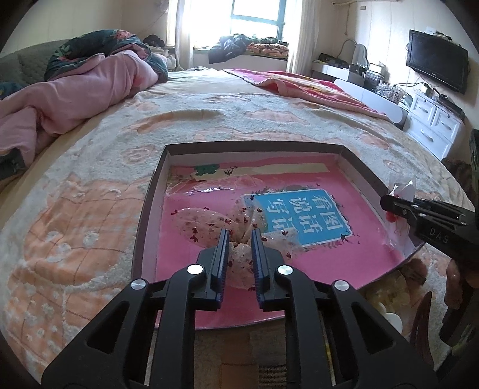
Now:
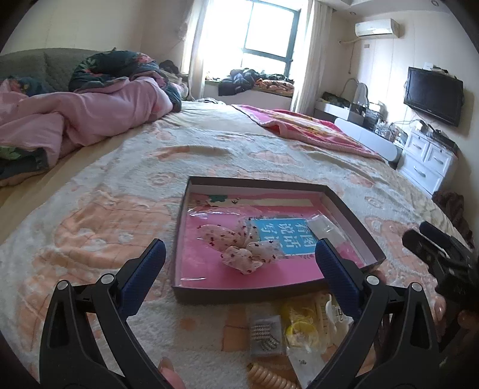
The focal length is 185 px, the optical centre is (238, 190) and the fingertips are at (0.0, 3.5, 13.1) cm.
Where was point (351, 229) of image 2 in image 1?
[377, 201]
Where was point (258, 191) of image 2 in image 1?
[258, 155]
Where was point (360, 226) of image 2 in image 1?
[389, 195]
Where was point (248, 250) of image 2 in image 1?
[251, 247]
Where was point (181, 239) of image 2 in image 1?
[154, 234]
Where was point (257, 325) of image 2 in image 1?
[268, 367]
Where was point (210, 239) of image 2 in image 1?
[192, 231]
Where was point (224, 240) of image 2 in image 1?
[214, 231]
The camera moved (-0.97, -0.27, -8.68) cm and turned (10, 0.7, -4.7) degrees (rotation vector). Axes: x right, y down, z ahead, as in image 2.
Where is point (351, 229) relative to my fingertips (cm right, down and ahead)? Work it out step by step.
Same point in image 1: (377, 201)
Lens distortion: too large to triangulate
Depth by eye ≈ 29.5 cm
Right of the camera ≈ 21.0 cm
Down from the camera ≈ 7.3 cm
From the fingertips = (right, down, depth) − fingertips = (21.0, 7.3, 29.5) − (0.0, 3.5, 13.1) = (21.0, 3.8, 16.4) cm
Would closing now pinch that exact spot? no
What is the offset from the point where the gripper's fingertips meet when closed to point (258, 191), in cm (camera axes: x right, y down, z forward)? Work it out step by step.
Same point in image 1: (258, 155)
Lens distortion: small
Without the rotation = (258, 155) rotated by (-10, -0.7, 4.7) degrees = (257, 189)
Parallax in y = 189 − 191 = -2 px, too small to triangulate
Depth by eye ≈ 36.8 cm
Right of the camera ≈ 3.9 cm
Down from the camera ≈ 0.0 cm
From the fingertips = (right, down, depth) − fingertips = (3.9, 0.0, 36.8) − (0.0, 3.5, 13.1) = (3.9, -3.5, 23.7) cm
Would closing now pinch that exact spot? no
